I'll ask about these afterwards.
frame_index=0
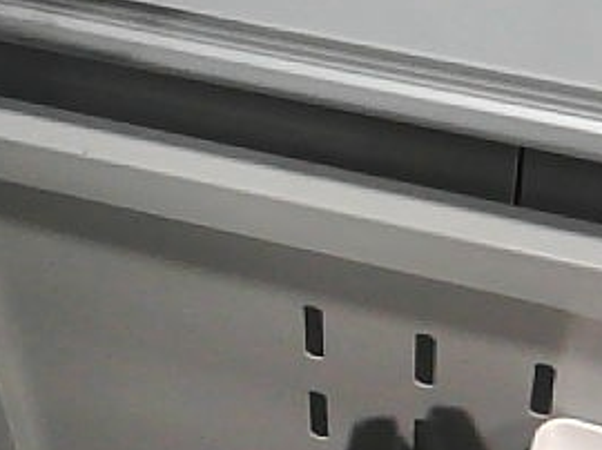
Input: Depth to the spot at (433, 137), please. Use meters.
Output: 0.300
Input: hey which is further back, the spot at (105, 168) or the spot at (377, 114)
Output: spot at (105, 168)
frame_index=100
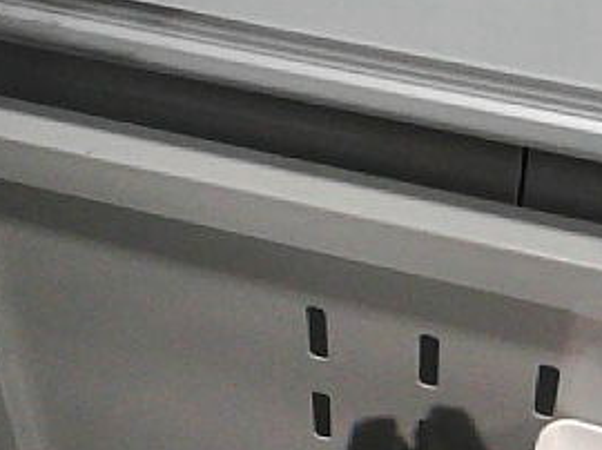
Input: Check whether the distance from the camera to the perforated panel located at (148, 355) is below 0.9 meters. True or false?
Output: true
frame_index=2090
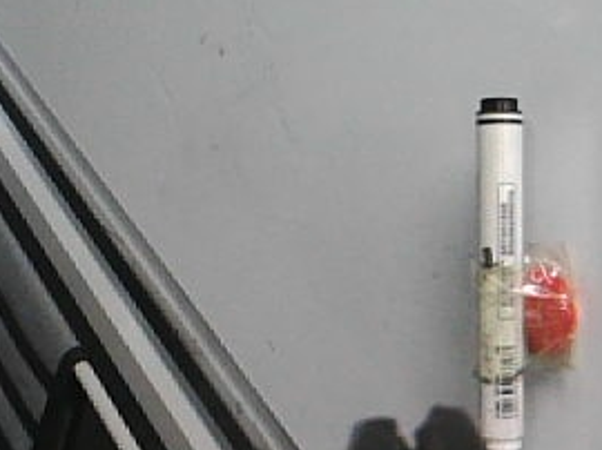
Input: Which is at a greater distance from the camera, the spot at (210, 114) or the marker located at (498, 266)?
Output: spot at (210, 114)
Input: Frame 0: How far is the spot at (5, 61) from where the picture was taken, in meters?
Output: 0.350
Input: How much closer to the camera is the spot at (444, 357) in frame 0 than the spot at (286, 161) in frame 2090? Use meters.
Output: 0.121
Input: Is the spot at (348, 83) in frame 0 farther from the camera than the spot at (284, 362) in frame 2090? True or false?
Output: false
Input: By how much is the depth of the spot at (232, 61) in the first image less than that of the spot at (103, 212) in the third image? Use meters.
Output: 0.312
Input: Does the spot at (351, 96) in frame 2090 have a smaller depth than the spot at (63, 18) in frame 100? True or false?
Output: false
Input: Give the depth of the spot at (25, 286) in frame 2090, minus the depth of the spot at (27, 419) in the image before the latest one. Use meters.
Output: 0.240
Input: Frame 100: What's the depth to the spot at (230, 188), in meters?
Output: 0.333
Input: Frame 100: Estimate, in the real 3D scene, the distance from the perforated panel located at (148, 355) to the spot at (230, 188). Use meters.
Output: 0.108
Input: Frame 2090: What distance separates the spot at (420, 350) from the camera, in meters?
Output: 0.415
